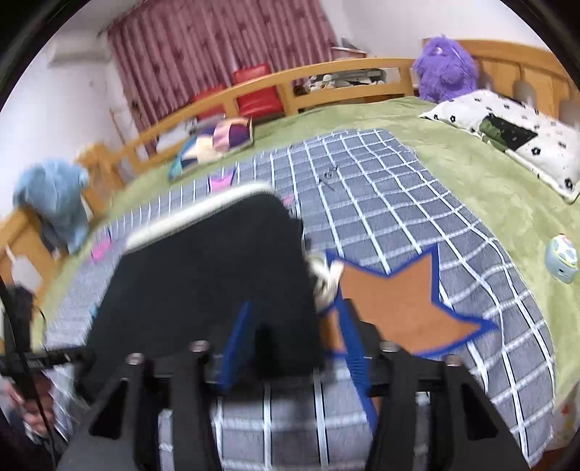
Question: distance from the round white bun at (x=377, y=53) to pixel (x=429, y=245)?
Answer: Not visible

Question: Judging from the image, how far is pixel (x=182, y=86) from pixel (x=389, y=292)?
Answer: About 2623 millimetres

Question: Where in the image can you see the orange star?
Answer: (x=398, y=307)

Question: Given 500 millimetres, is pixel (x=216, y=157) nearer the camera than that? Return a boolean.
Answer: False

